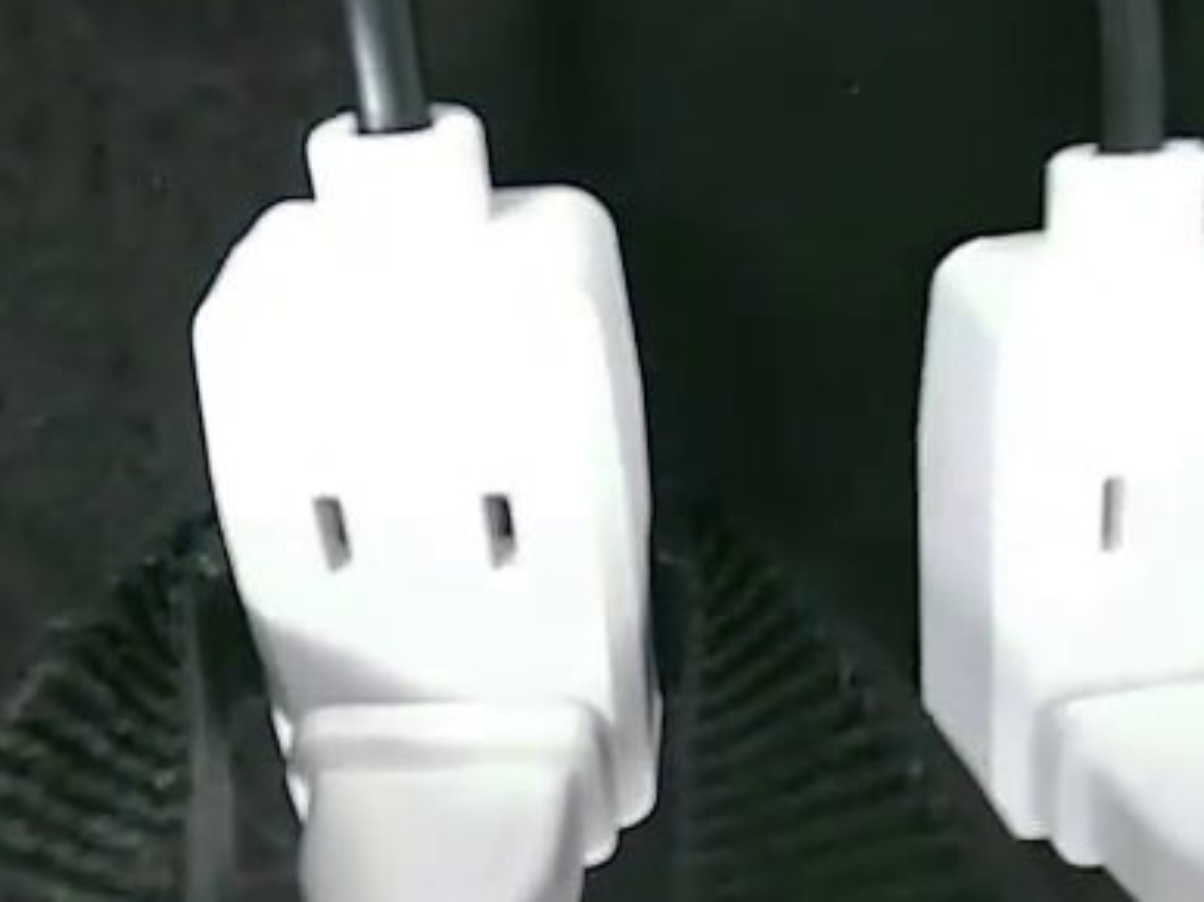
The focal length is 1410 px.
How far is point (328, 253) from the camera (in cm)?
10.0
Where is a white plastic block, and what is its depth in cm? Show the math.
Pixel: (421, 396)
Opposite edges: (216, 487), (644, 459)
Apparent size = sqrt((644 - 216)^2 + (487 - 459)^2) = 429 px
Physical size ≈ 3.2 cm
Distance from the camera = focal length * physical size / apparent size = 1410 * 3.2 / 429 = 10.5 cm
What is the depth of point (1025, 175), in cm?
12.0
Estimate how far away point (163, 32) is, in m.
0.12
